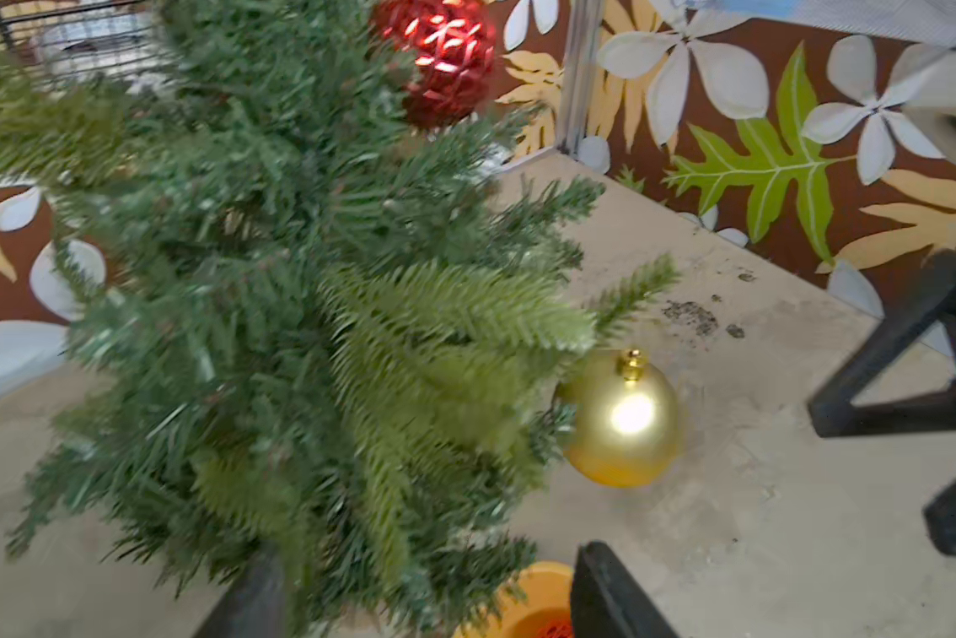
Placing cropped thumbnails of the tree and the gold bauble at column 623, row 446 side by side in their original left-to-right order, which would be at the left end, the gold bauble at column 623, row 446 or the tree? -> the tree
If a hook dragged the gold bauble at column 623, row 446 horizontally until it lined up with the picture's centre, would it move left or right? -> left
